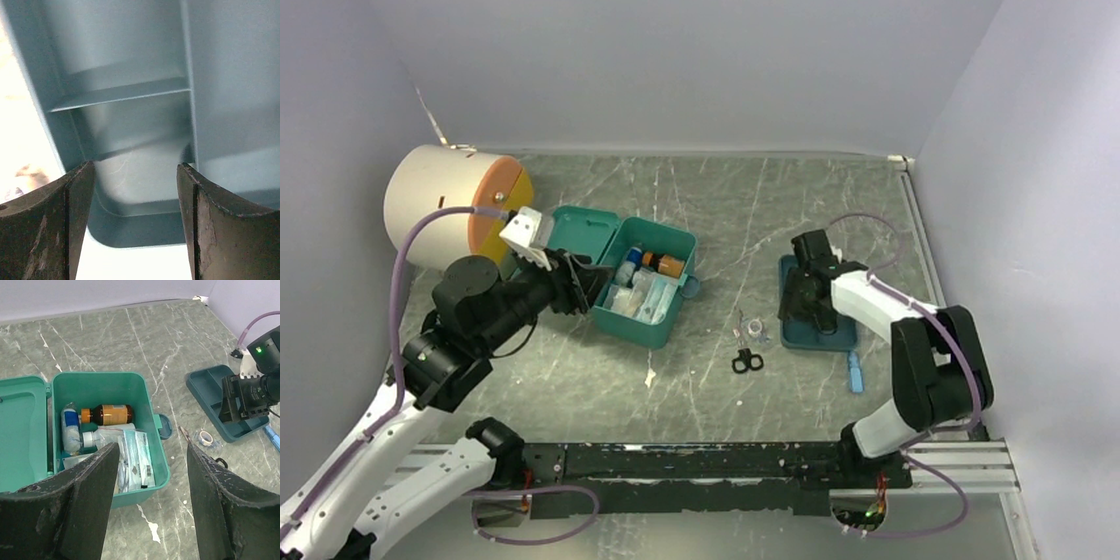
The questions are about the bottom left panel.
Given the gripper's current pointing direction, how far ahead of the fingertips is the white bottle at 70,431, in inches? ~6.5 inches
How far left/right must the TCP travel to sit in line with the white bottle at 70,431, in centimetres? left 16.5 centimetres
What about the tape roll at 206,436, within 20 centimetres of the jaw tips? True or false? false
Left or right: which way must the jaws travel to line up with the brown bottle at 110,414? left
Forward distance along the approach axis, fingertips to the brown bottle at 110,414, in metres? ~0.220 metres
